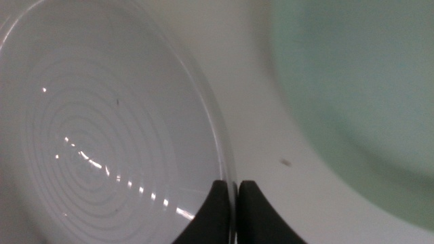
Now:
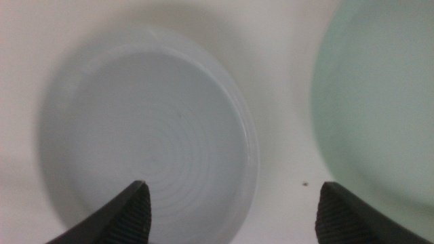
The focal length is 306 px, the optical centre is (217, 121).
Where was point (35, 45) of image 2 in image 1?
out of view
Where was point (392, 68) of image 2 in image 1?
out of view
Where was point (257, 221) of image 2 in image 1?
hidden
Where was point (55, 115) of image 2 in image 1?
out of view
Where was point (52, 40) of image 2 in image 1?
out of view
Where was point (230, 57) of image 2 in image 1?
out of view
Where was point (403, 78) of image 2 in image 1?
out of view
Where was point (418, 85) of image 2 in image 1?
out of view
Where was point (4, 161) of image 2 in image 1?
out of view
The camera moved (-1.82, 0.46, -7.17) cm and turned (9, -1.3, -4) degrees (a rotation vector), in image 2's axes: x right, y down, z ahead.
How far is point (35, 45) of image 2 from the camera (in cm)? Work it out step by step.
In image 1: out of view, so can't triangulate
Depth by eye ~ 28.2 cm
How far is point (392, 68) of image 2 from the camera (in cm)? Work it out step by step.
In image 1: out of view, so can't triangulate
Depth by eye ~ 22.1 cm
